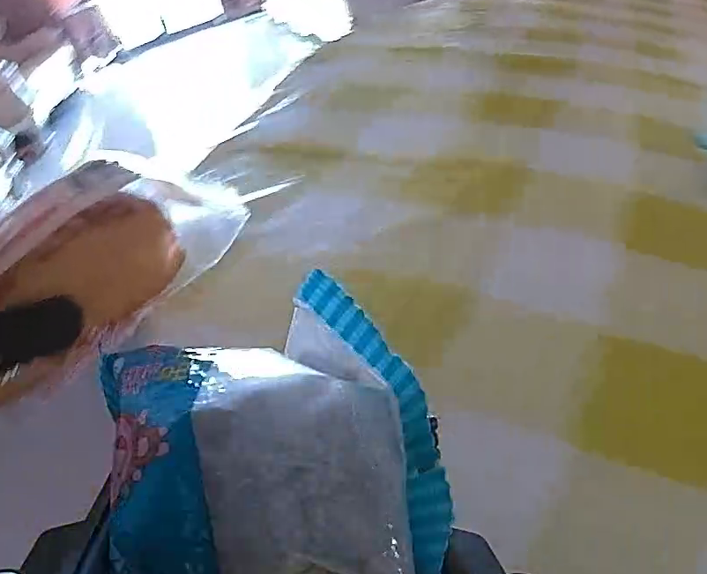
Prompt: Between the spot at pixel (x=57, y=70) and the spot at pixel (x=207, y=448), which is nearer the lens?
Response: The spot at pixel (x=207, y=448).

Prompt: What's the distance to the spot at pixel (x=491, y=478) from the camera position?
Response: 159 mm.

Prompt: Range to the spot at pixel (x=647, y=572)?
Response: 126 mm.

Prompt: Depth to the spot at pixel (x=196, y=437), please.
Response: 85 mm.

Prompt: Which sits further from the lens, the spot at pixel (x=236, y=104) or the spot at pixel (x=168, y=26)?
Response: The spot at pixel (x=168, y=26).

Prompt: Compute the norm of the vector from the spot at pixel (x=647, y=572) to the spot at pixel (x=236, y=104).
Response: 3010 mm.

Prompt: what is distance between the spot at pixel (x=207, y=448) and the spot at pixel (x=196, y=437)
Response: 3 mm.

